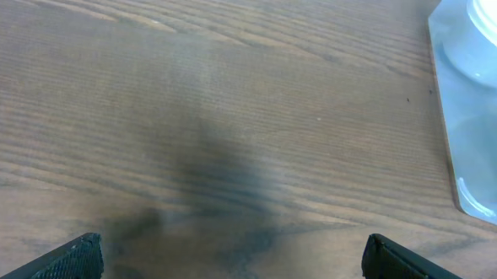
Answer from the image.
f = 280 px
Along the line the hand is pointing, how far ahead of the fingertips does the container near (x=469, y=41) lie? (in mm) Return JSON.

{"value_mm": 256}

Find the left/right offset of the container near (x=469, y=41) relative to the tips of the gripper. (in mm) Return JSON. Positive means right.

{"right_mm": 267}

The container near (x=469, y=41) relative to the end effector axis, up/down, as seen from the wrist camera? (in mm) Return JSON. Positive means down.

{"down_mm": -50}

